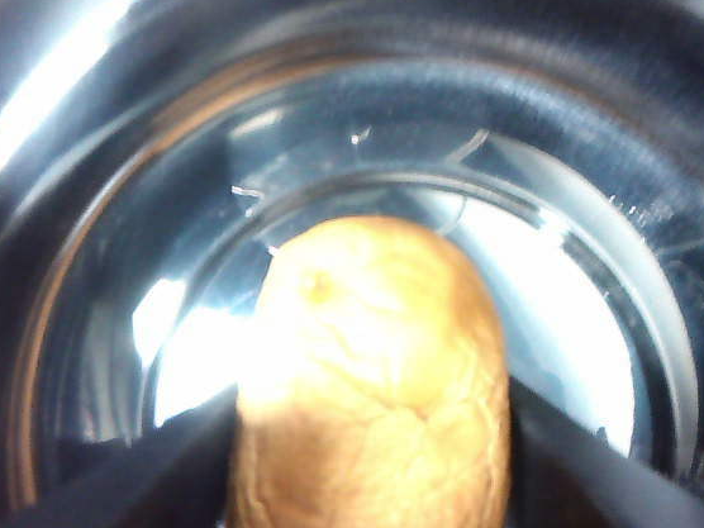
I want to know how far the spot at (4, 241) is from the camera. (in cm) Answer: 12.2 centimetres
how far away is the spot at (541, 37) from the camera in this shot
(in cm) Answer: 11.4 centimetres
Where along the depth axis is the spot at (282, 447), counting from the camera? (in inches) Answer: 3.5 inches
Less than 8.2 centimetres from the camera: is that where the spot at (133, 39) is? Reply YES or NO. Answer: NO
